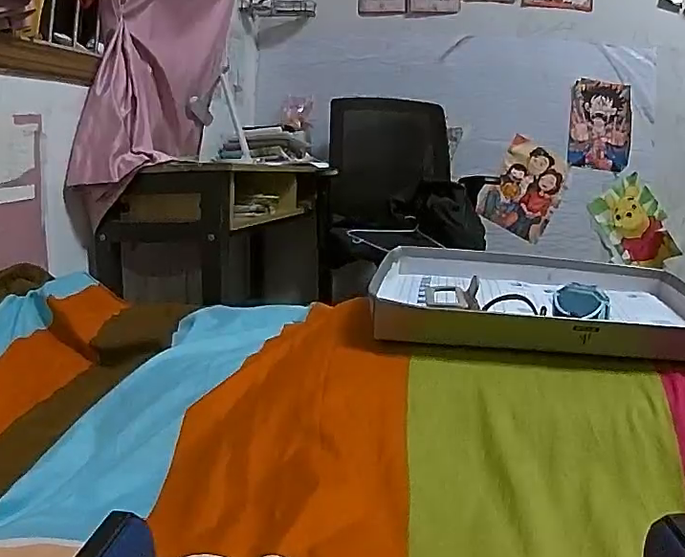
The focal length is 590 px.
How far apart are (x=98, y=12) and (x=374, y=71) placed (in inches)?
48.92

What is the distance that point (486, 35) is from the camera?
2.197 metres

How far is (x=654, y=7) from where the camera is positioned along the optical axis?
2017mm

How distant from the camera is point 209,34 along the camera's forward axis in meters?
1.774

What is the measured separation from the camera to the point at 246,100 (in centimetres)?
233.8

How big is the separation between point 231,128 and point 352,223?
0.549 m

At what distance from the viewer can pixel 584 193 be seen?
2214mm

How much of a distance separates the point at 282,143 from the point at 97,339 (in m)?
1.338

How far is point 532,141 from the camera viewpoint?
7.314 ft

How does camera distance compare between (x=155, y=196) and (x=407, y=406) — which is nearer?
(x=407, y=406)

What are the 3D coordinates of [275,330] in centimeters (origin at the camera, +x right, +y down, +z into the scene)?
(-8.6, 6.6, 74.9)

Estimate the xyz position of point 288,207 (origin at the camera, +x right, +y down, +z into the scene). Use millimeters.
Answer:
(-166, -219, 1797)

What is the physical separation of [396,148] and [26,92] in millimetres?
1371

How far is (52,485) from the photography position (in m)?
0.448

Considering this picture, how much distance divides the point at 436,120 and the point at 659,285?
1.675 m

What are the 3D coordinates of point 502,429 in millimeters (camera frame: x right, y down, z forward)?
(119, 111, 417)

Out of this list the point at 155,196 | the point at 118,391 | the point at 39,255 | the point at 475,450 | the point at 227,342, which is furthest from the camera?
the point at 155,196

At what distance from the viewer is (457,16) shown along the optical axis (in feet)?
7.244

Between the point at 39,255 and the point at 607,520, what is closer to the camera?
the point at 607,520

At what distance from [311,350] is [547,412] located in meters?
0.213

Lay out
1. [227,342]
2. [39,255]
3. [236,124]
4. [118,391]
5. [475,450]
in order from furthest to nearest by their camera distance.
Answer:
[236,124] > [39,255] > [227,342] > [118,391] > [475,450]

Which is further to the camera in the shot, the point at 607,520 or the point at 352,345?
the point at 352,345

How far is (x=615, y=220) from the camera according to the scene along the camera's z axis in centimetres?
220.1
